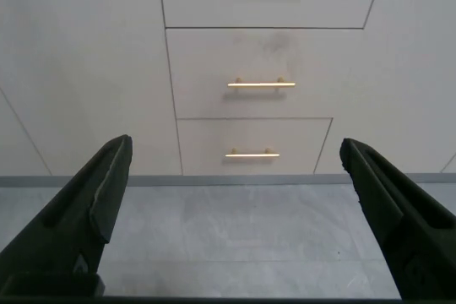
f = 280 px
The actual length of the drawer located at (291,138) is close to 15.2 inches.
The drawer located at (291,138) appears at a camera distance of 28.8 inches.
